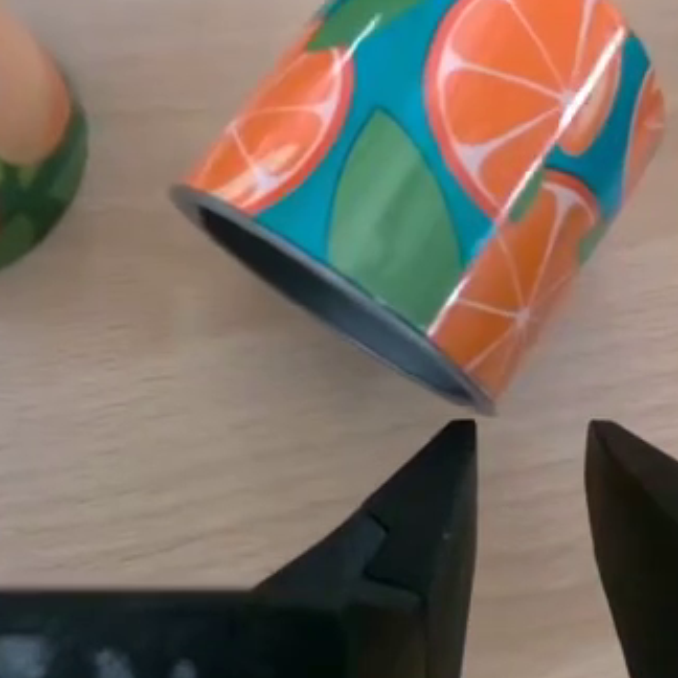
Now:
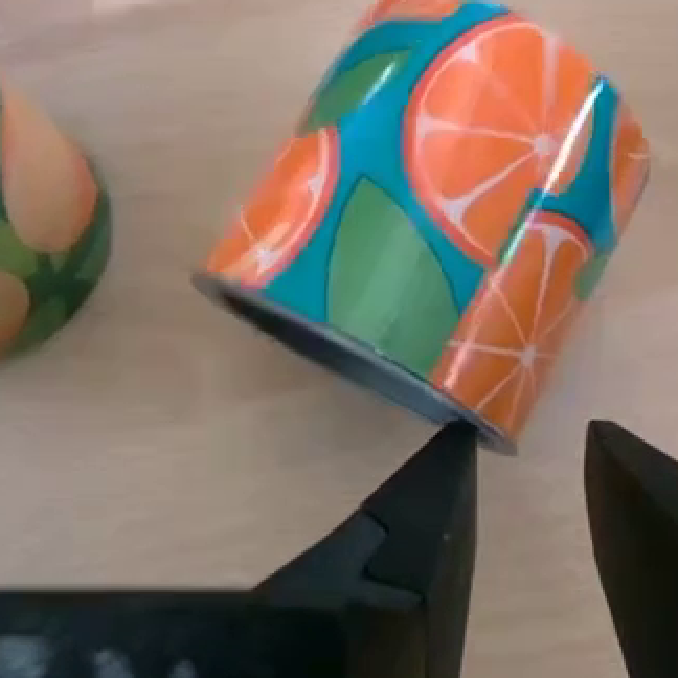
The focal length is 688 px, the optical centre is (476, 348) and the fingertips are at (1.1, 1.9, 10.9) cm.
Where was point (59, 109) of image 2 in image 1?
[31, 16]
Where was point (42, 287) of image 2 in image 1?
[10, 202]
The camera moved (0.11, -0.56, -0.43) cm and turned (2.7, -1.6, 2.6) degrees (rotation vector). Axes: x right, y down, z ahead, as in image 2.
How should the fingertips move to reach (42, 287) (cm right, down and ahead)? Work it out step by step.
In image 1: (10, 202)
Lens distortion: small
Corrected for the turn = (10, 202) rotated by (-2.7, 1.6, -2.6) degrees = (36, 258)
Parallax in y = 258 - 287 = -29 px
Pixels from centre = 258 - 348 = -90 px
Depth = (focal length * move down - pixels from centre * move ahead) / parallax = (688 * (-0.56) - (-90) * (-0.43)) / (-29) = (-385.28 - 38.7) / (-29) = -423.98 / (-29) = 14.6 cm
Right of the camera = (x - centre x) * depth / focal length = (42 - 476) * 14.6 / 688 = -9.2 cm
Down from the camera = (y - centre y) * depth / focal length = (287 - 348) * 14.6 / 688 = -1.3 cm
From the fingertips = (right, down, depth) - fingertips = (-9.2, -1.3, 14.6) - (1.1, 1.9, 10.9) = (-10.3, -3.2, 3.7) cm
Would closing now pinch that exact spot? no
